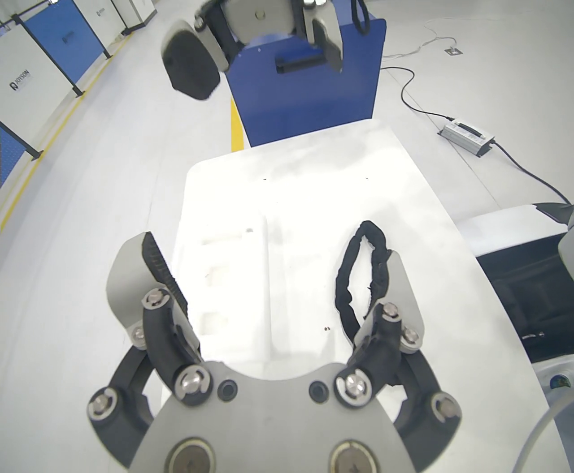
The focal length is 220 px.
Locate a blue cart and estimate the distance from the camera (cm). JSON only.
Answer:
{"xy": [309, 76], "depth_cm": 54.5}

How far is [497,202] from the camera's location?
3.354 feet

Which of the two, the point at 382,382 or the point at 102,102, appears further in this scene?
the point at 102,102

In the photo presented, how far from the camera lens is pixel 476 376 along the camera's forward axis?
0.290 metres

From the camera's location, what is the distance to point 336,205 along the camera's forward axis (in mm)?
487

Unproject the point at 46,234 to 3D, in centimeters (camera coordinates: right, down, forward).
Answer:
(-184.2, -5.4, 161.5)

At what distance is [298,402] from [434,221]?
489mm

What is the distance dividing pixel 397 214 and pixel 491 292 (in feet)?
0.679

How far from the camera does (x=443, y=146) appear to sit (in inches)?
49.42

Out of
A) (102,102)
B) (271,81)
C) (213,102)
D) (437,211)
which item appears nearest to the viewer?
(437,211)

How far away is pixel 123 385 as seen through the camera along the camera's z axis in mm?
68

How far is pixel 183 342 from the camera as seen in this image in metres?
0.075

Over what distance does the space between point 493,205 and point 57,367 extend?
8.009ft

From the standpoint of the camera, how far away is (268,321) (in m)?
0.379

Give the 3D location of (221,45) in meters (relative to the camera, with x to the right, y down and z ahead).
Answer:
(-0.048, -0.175, 0.183)

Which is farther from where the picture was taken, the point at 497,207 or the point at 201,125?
the point at 201,125

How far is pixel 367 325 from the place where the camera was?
0.083 m

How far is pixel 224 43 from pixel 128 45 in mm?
5982

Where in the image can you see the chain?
(358,269)
